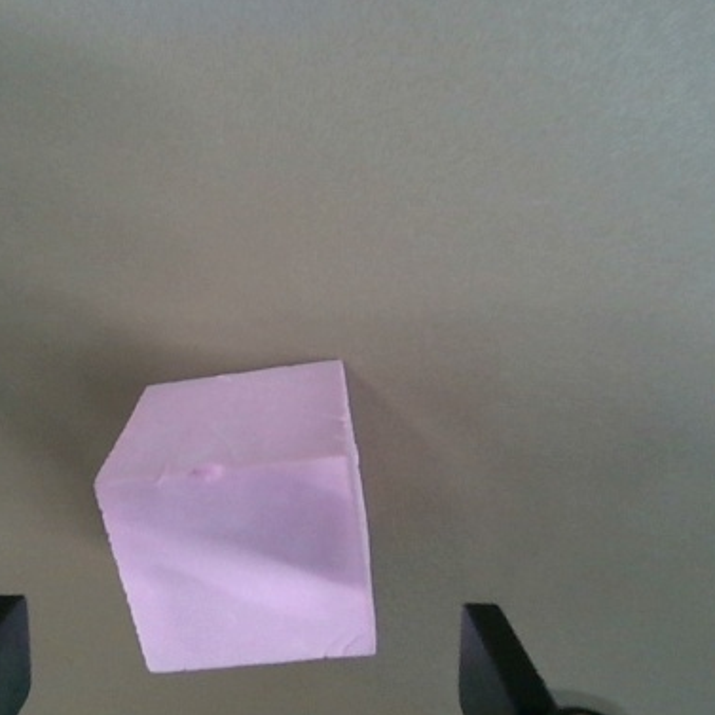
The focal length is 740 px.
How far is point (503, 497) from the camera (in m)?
0.237
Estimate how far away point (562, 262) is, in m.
0.207
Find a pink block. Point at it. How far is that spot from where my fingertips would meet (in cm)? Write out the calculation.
Where the fingertips would meet: pixel (246, 638), depth ≈ 16.4 cm
Pink block: pixel (239, 514), depth ≈ 16.9 cm
Ahead = object depth - fingertip depth = 16.9 - 16.4 = 0.5 cm
Right of the fingertips ≈ -0.2 cm
Down from the fingertips ≈ -2.7 cm
Distance = √(ahead² + right² + down²) = √(0.5² + (-0.2)² + (-2.7)²) = 2.8 cm
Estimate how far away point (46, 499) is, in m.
0.247
